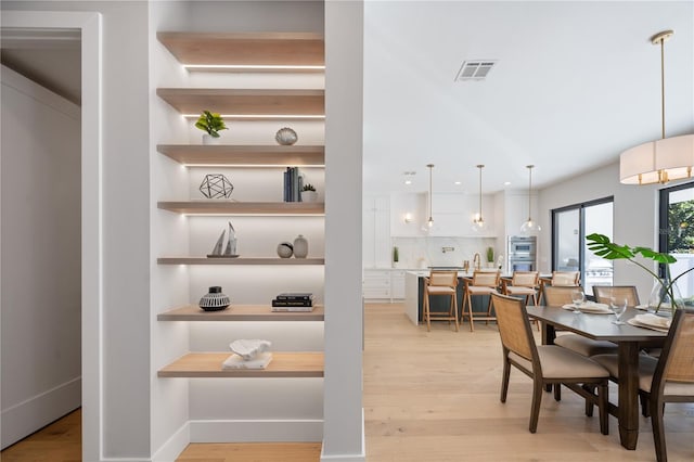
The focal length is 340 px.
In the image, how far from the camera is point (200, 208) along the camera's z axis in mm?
2029

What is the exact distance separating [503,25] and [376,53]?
0.97 metres

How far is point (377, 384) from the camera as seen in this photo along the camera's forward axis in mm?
3131

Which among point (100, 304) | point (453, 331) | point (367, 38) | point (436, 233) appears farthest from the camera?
point (436, 233)

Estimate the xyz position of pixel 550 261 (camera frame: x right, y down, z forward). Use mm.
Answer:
(4421, 672, 7344)

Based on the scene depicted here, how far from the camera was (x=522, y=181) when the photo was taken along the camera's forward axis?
691 centimetres

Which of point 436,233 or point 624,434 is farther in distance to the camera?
point 436,233

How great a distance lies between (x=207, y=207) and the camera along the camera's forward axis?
201 centimetres

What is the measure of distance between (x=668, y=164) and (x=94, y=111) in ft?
11.6

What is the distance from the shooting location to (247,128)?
7.68ft

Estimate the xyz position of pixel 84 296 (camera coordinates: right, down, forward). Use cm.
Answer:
(-144, 36, 185)

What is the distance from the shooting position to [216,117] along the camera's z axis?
2086mm

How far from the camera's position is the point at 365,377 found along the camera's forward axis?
328cm

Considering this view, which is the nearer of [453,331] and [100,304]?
[100,304]

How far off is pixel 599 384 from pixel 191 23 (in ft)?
12.0

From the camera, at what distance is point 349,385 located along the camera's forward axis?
190 centimetres

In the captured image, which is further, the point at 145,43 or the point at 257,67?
the point at 257,67

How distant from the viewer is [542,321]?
2785 mm

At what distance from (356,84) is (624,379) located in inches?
97.4

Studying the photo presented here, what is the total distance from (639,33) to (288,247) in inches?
118

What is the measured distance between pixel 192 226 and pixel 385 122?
275cm

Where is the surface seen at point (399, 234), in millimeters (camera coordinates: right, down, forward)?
(1270, 92, 8156)

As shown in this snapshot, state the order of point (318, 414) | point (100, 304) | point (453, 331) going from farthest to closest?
point (453, 331)
point (318, 414)
point (100, 304)
